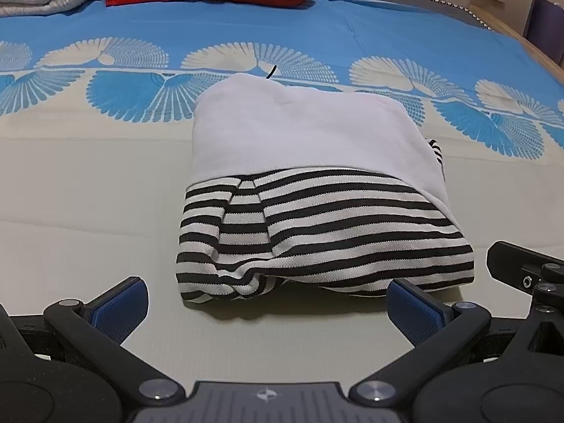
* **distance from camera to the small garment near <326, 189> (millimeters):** 298
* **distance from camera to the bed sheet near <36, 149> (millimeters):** 411
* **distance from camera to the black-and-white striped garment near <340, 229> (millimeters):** 284
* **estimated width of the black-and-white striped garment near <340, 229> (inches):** 4
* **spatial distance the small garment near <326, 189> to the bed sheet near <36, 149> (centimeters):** 37
